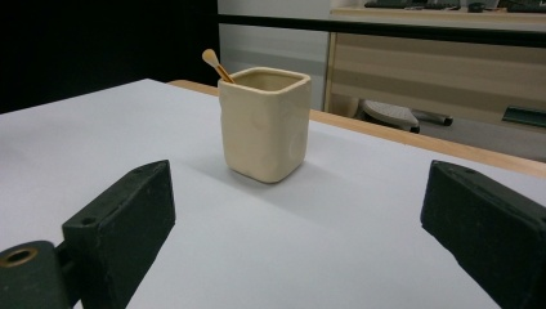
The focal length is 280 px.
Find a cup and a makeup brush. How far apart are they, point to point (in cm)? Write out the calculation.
Cup: at (265, 101), depth ≈ 25.6 cm
Makeup brush: at (209, 54), depth ≈ 27.2 cm
Difference in the image plane ≈ 7.4 cm
Depth difference = 27.2 − 25.6 = 1.6 cm
Straight-line distance = √(difference in the image plane² + depth difference²) = √(7.4² + 1.6²) = 7.6 cm
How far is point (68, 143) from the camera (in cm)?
39.2
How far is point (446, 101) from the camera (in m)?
1.27
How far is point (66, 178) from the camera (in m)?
0.32
